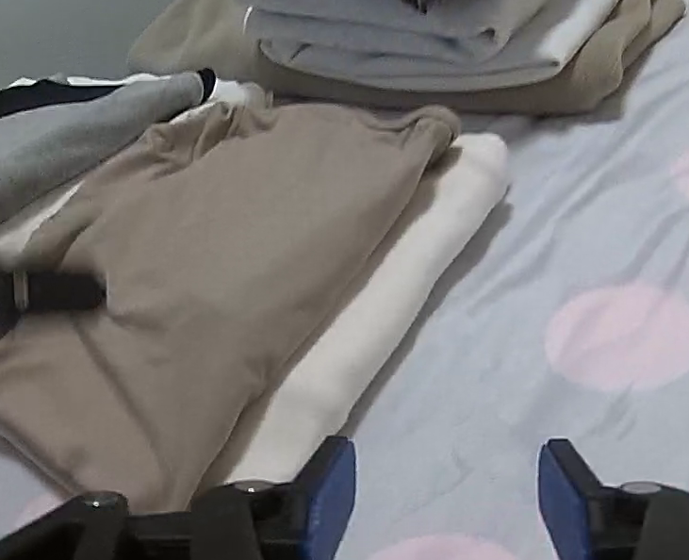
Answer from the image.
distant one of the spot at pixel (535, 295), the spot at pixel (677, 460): The spot at pixel (535, 295).
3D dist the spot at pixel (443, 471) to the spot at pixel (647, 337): 10.9 cm.
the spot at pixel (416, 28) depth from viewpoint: 45.1 cm.
